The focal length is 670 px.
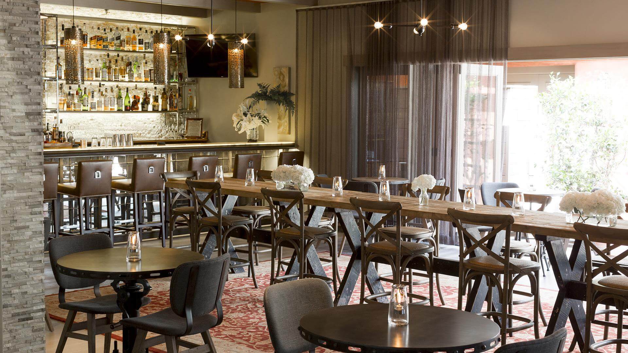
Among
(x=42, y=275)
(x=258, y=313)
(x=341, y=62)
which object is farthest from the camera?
(x=341, y=62)

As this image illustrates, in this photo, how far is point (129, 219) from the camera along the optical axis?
8.62m

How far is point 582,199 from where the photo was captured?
4.31 m

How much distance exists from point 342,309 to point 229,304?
3061mm

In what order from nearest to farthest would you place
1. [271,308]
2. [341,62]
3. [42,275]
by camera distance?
[271,308]
[42,275]
[341,62]

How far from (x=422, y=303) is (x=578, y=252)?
1.27m

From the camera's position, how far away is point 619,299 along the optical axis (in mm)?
3861

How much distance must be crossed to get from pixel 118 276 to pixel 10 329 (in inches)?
22.2

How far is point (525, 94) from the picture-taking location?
30.6 feet

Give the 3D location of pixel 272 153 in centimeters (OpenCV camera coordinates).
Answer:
(-60, -34, 984)

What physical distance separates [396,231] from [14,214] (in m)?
2.68

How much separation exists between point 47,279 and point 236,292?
1935mm

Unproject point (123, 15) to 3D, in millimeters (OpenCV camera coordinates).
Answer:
(-3097, -2614, 10930)

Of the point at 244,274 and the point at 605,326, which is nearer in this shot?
the point at 605,326

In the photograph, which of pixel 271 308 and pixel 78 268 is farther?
pixel 78 268

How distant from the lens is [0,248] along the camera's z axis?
3227 millimetres

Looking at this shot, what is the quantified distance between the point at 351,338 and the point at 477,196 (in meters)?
6.35

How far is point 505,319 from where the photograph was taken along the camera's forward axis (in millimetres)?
4246

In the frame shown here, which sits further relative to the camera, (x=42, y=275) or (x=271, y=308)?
(x=42, y=275)

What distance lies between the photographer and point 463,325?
2.58 metres

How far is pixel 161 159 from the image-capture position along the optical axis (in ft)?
26.7

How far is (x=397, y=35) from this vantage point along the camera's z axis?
8812mm

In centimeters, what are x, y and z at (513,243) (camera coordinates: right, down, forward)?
(154, 52, 521)
